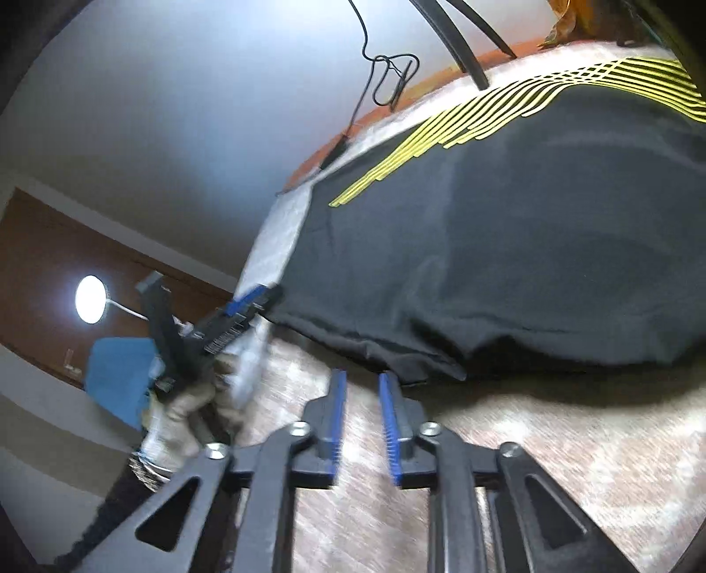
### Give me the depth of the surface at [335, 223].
0.281 m.

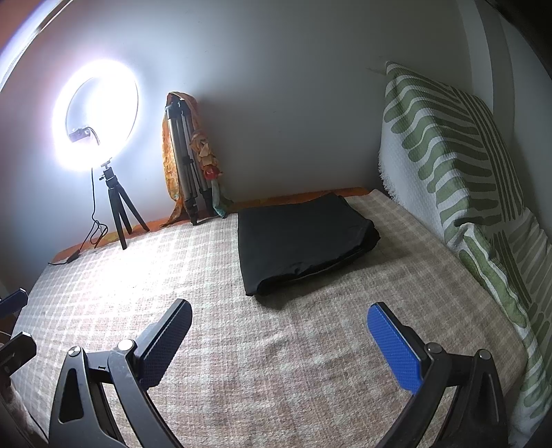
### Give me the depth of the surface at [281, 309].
0.299 m.

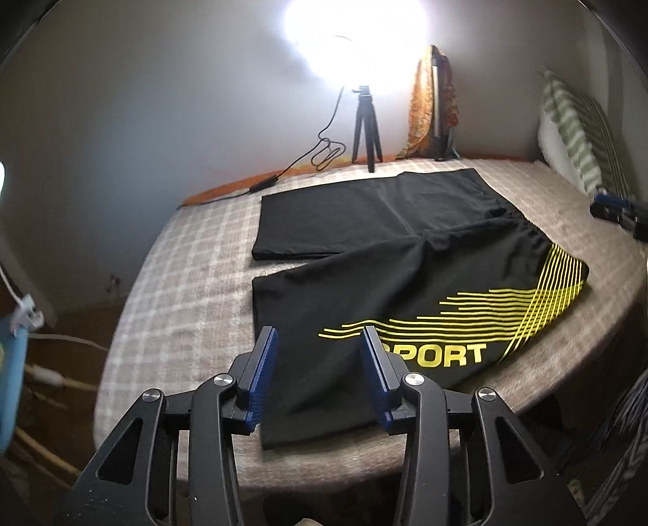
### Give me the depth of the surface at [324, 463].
0.155 m.

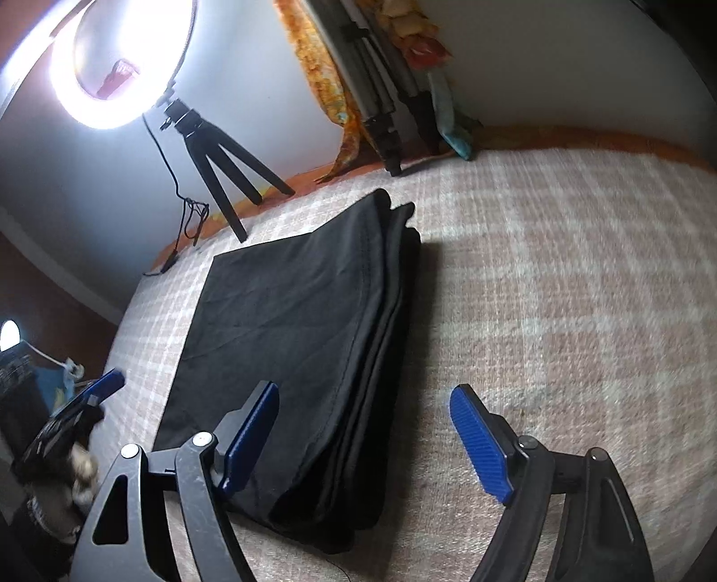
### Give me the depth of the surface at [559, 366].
0.124 m.

